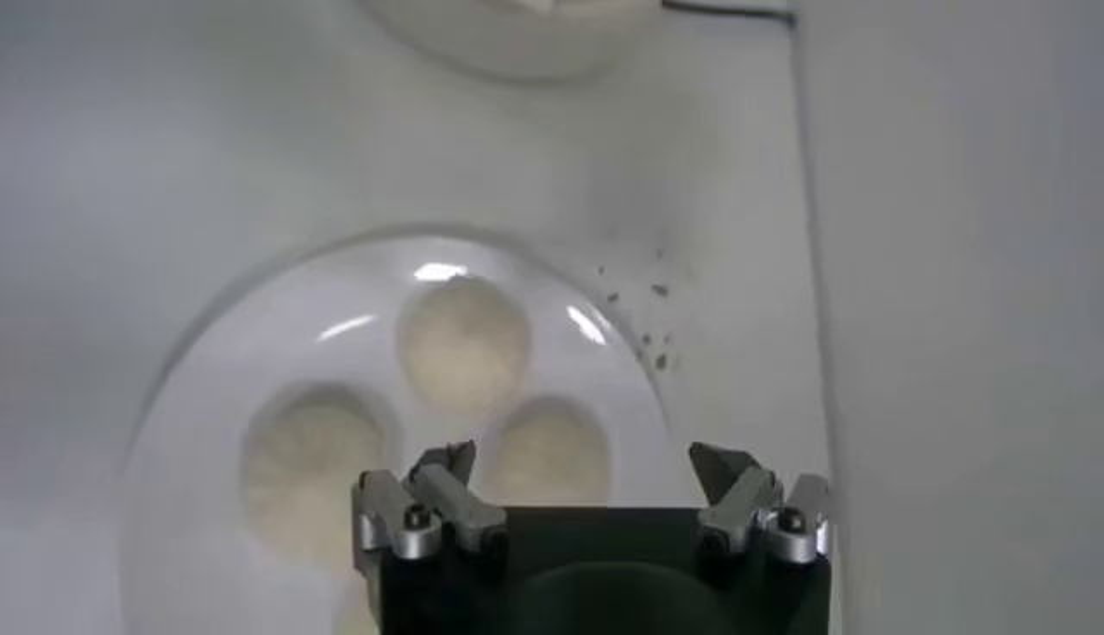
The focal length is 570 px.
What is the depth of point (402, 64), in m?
0.392
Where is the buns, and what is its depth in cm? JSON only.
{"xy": [463, 344], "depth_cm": 36.7}
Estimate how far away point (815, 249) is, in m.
0.475
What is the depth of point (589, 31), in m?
0.443
